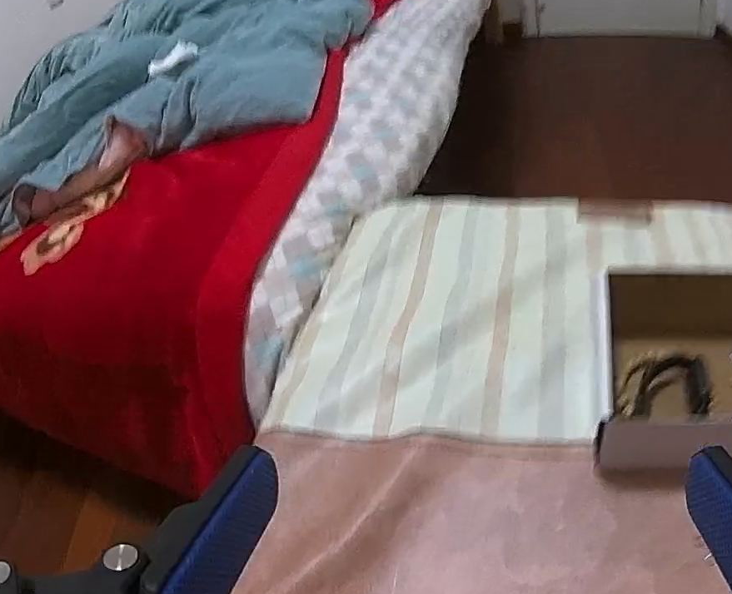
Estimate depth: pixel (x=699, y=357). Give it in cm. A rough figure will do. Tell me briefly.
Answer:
Its depth is about 29cm.
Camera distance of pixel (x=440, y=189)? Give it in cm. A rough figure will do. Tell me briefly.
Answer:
Approximately 136cm.
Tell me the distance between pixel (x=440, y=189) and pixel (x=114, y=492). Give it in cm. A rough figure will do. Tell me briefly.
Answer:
Looks like 111cm.
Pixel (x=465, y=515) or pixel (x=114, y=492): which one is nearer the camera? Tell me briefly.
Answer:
Pretty sure it's pixel (x=465, y=515).
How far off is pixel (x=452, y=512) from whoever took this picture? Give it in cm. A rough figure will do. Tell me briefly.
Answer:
Maybe 31cm.
